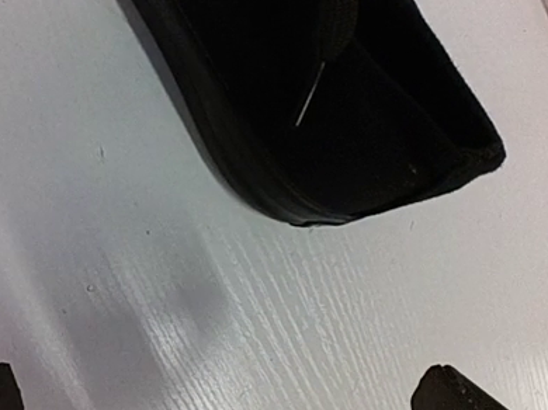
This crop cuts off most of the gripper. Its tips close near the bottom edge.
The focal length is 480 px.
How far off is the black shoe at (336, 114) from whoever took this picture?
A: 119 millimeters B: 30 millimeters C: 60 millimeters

A

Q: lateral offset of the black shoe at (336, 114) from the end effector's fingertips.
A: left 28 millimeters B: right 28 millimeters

B

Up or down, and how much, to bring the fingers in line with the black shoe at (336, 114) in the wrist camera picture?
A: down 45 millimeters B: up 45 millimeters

B

